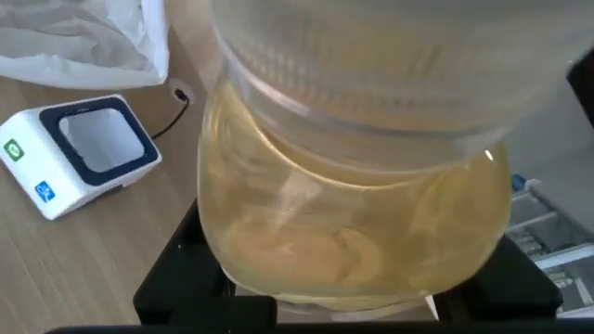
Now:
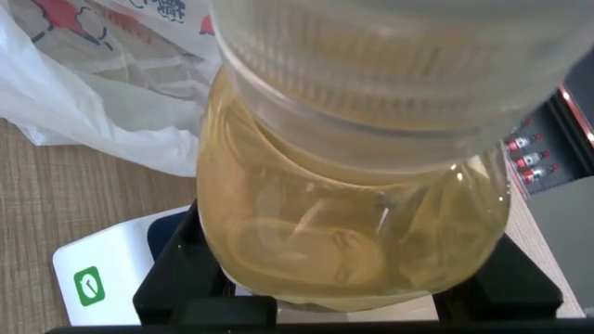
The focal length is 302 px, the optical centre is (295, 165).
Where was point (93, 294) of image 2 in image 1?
[17, 154]
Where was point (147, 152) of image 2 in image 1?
[27, 71]
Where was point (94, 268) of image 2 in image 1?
[14, 140]
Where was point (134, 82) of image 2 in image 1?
[18, 26]
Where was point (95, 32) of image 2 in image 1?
out of view
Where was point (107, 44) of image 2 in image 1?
out of view
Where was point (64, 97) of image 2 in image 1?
out of view
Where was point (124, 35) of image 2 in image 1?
out of view
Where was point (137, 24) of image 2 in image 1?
out of view
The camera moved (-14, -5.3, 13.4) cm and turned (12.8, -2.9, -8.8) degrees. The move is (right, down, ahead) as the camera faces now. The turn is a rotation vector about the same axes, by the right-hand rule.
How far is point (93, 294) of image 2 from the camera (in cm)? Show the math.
Same point in image 1: (17, 154)
Lens distortion: small
Corrected for the turn = (17, 154) rotated by (-12.8, 2.9, 8.8) degrees = (43, 181)
Shift in y = 181 - 294 = -113 px
Pixels from centre = 181 - 165 = 16 px
Depth = (focal length * move down - pixels from centre * move ahead) / shift = (302 * (-5.3) - 16 * 13.4) / (-113) = (-1600.6 - 214.4) / (-113) = -1815 / (-113) = 16.1 cm
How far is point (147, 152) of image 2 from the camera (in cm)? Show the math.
Same point in image 1: (27, 71)
Lens distortion: small
Corrected for the turn = (27, 71) rotated by (-12.8, 2.9, 8.8) degrees = (77, 109)
Shift in x = 77 - 147 = -70 px
Pixels from centre = 77 - 295 = -218 px
Depth = (focal length * move right - pixels from centre * move ahead) / shift = (302 * (-14) - (-218) * 13.4) / (-70) = (-4228 - (-2921.2)) / (-70) = -1306.8 / (-70) = 18.7 cm
